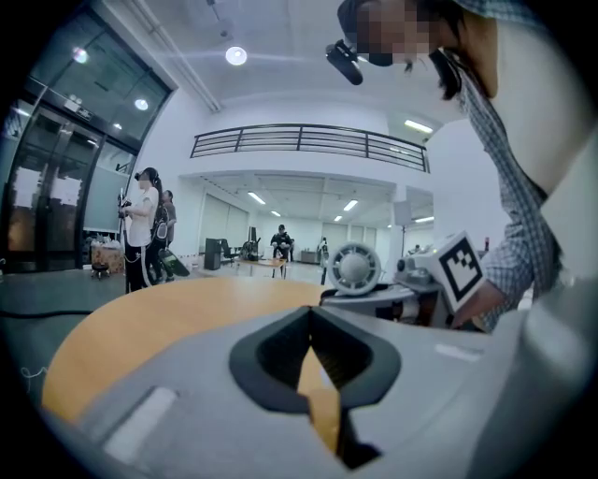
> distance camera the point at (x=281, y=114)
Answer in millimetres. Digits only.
2370
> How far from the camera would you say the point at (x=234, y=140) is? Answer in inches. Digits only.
95.8
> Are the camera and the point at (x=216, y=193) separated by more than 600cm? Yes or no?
No
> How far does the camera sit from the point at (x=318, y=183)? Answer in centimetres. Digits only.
316.0
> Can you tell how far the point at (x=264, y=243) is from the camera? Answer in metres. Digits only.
4.766
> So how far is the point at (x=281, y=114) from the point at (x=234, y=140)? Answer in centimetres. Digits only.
114.0
